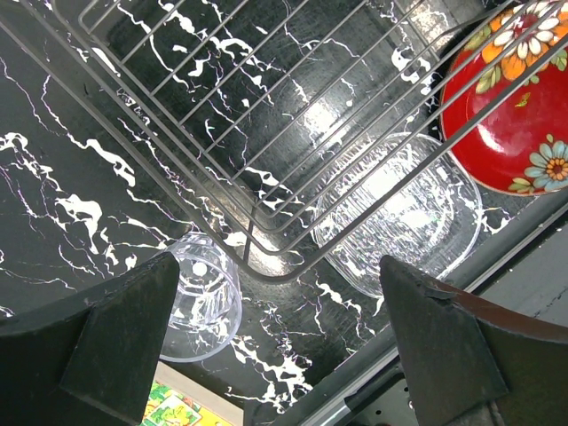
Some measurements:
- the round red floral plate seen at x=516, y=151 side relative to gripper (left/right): Right.
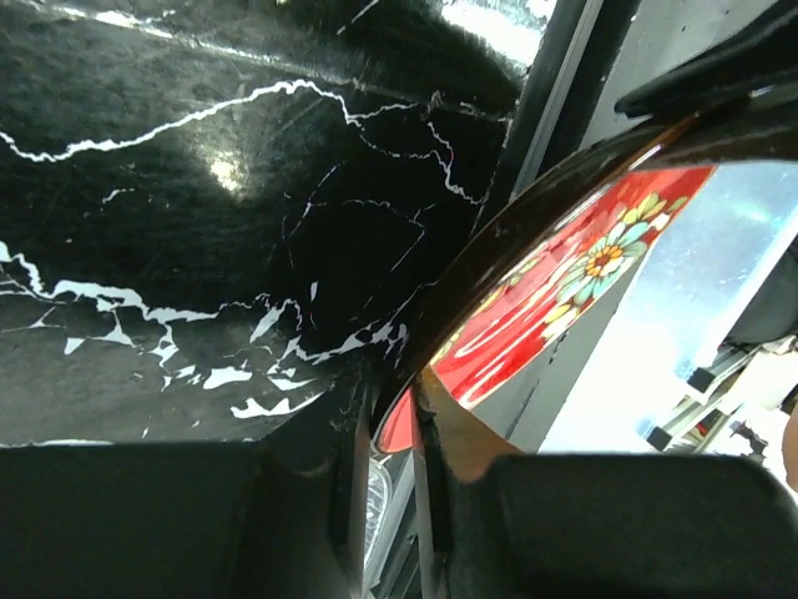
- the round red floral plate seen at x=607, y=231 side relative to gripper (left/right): Right.
